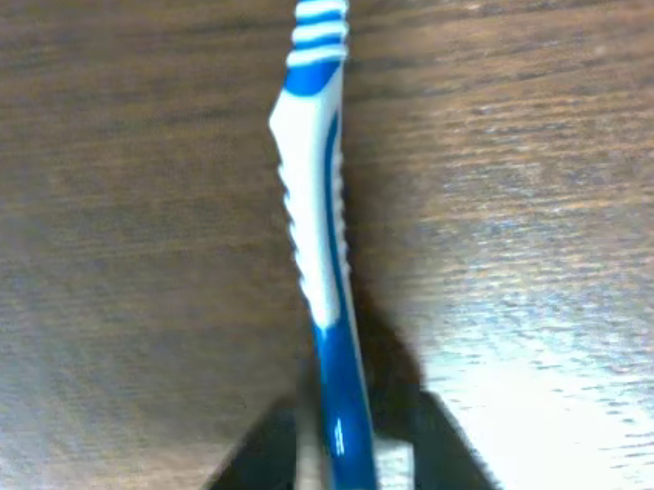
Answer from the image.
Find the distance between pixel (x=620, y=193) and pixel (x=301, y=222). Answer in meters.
They're about 0.060 m apart.
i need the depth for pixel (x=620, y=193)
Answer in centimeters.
Somewhere near 9.1 cm.
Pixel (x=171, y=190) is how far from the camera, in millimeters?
92 mm from the camera.
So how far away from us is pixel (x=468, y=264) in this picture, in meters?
0.093 m, roughly.
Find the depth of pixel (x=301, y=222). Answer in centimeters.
8.3 cm from the camera.
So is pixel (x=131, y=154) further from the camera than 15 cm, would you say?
no
